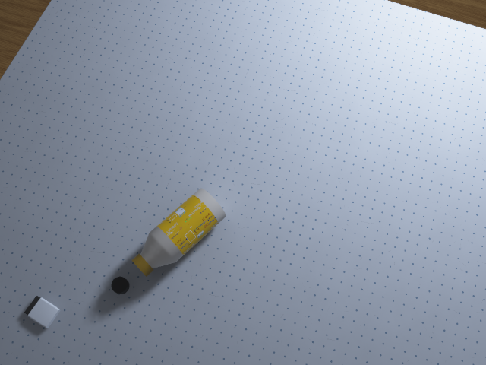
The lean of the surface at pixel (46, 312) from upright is 90 deg.
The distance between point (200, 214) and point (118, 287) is 146 millimeters.
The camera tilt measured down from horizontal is 69 deg.
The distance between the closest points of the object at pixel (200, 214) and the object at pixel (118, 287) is 22 millimeters.
